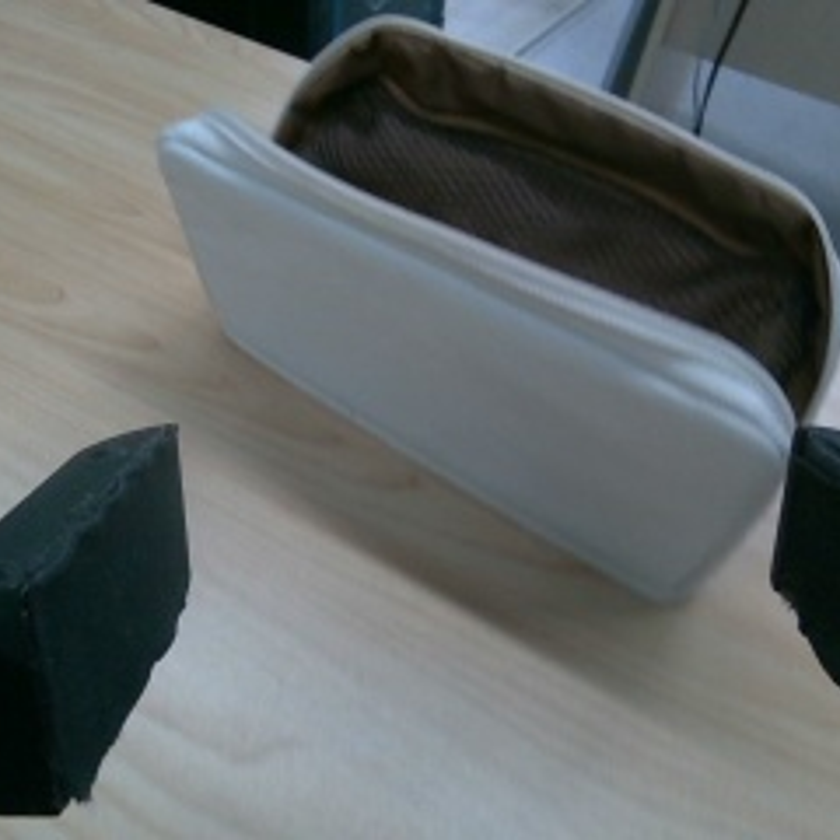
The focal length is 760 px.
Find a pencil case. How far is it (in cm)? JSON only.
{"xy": [505, 267], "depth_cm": 18.3}
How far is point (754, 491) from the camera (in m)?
0.188
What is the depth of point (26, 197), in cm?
35.3
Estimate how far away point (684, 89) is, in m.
1.734
